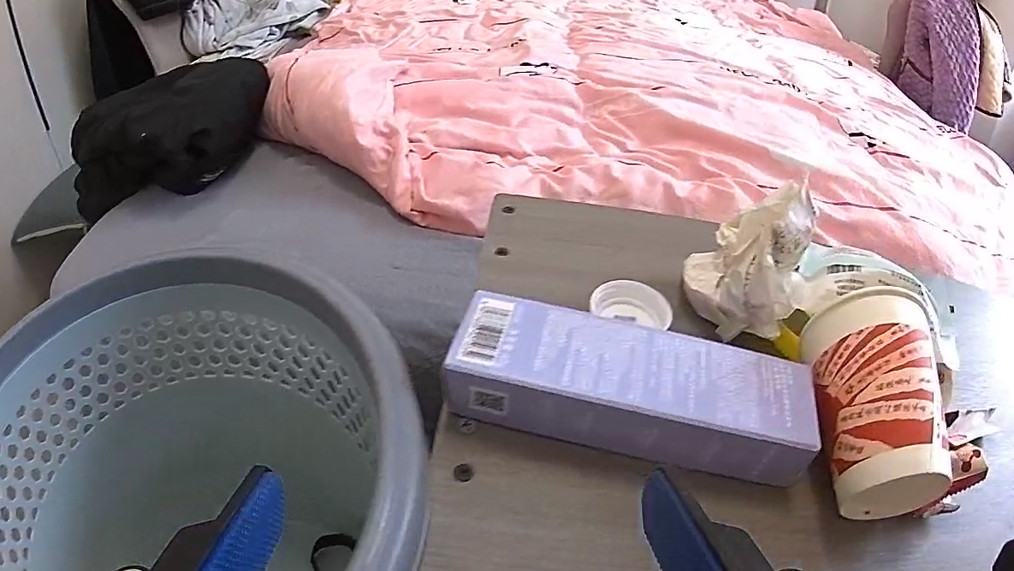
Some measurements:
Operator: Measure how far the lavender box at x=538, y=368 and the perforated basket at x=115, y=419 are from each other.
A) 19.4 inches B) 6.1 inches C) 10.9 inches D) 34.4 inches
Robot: C
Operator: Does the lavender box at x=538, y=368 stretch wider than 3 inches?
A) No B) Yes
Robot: A
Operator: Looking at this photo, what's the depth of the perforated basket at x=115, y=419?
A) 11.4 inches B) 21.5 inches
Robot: A
